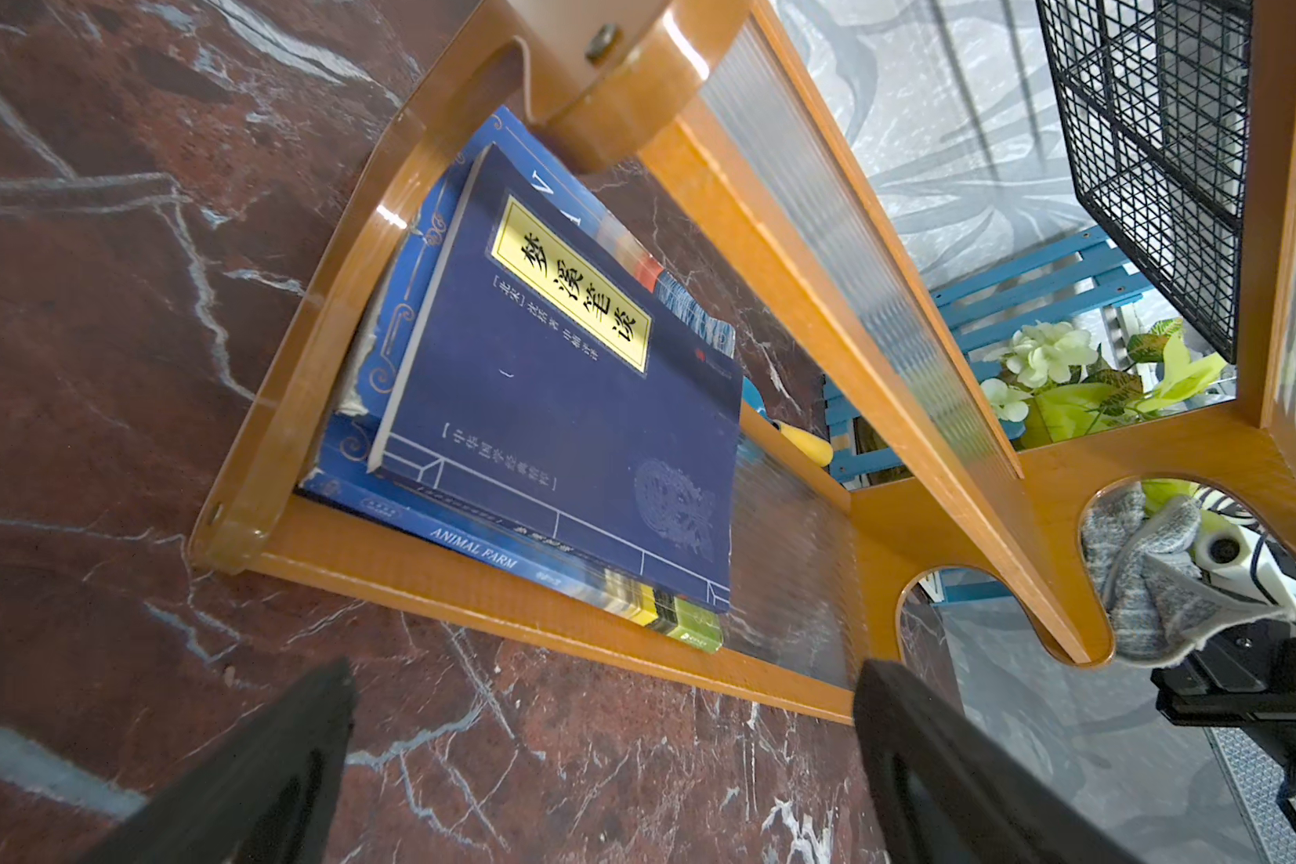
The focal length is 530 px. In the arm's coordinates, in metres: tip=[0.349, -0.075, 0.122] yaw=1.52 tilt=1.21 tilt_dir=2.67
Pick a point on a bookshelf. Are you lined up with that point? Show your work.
Bookshelf: at (640, 72)
Going straight down, the gripper lands at: (333, 711)
Offset right in the image ≈ -0.047 m (measured parallel to the ground, though from here the point appears right of the landing spot)
Offset up in the image ≈ 0.064 m
Image right, in the arm's axes = (cos(yaw), sin(yaw)) = (cos(1.52), sin(1.52)) = (0.051, 0.999)
Image up, in the arm's axes = (-sin(yaw), cos(yaw)) = (-0.999, 0.051)
Move = offset right * image right + offset up * image up = -0.047 * (0.051, 0.999) + 0.064 * (-0.999, 0.051) = (-0.066, -0.044) m
Target = tip + move = (0.349, -0.075) + (-0.066, -0.044) = (0.283, -0.119) m
Distance to move = sqrt((-0.066)^2 + (-0.044)^2) = 0.079 m
Lined up (within 0.02 m)? 0.079 >= 0.02, so no
